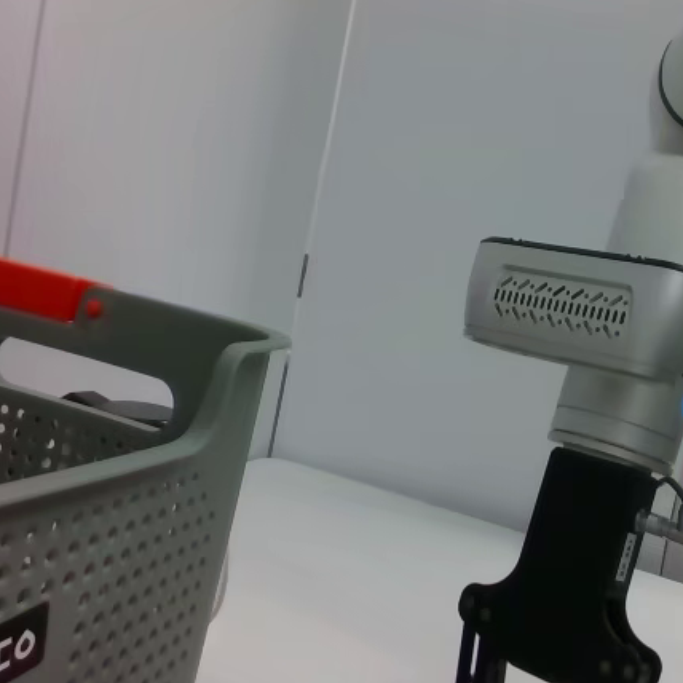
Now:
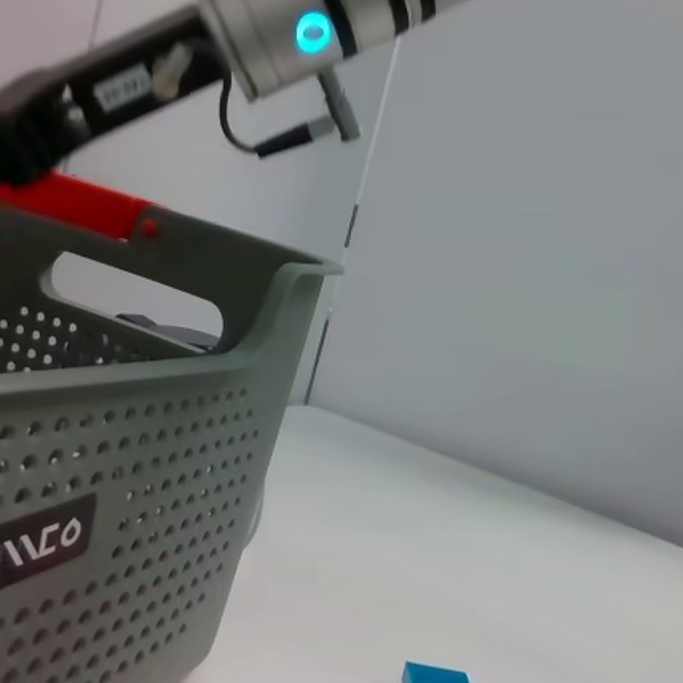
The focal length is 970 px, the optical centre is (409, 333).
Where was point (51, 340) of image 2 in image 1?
[0, 428]
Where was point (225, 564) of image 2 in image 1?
[190, 649]
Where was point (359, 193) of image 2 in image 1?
[308, 241]
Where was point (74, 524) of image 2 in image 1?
[27, 636]
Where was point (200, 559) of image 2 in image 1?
[162, 649]
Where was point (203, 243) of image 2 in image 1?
[149, 321]
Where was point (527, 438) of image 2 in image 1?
[492, 475]
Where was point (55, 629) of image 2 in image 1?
out of view
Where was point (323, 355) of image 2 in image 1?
[283, 405]
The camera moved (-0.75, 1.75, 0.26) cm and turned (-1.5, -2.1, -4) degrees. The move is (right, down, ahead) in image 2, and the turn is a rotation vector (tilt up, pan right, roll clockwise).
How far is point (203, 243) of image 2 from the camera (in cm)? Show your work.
Match in image 1: (149, 321)
Lens distortion: small
With the camera's turn undone = (149, 321) rotated by (1.5, 2.1, 4) degrees = (189, 279)
Shift in y = 279 − 243 = 36 px
Pixels from centre = 279 − 333 = -54 px
Depth = (focal length × move down − pixels from centre × move ahead) / shift = (970 × 1.75 − (-54) × 0.26) / 36 = (1697.5 − (-14.04)) / 36 = 1711.54 / 36 = 47.5 cm
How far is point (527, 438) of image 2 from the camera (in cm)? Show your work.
Match in image 1: (492, 475)
Lens distortion: small
With the camera's turn undone = (492, 475) rotated by (1.5, 2.1, 4) degrees = (518, 456)
Shift in y = 456 − 438 = 18 px
Pixels from centre = 456 − 333 = 123 px
Depth = (focal length × move down − pixels from centre × move ahead) / shift = (970 × 1.75 − 123 × 0.26) / 18 = (1697.5 − 31.98) / 18 = 1665.52 / 18 = 92.5 cm
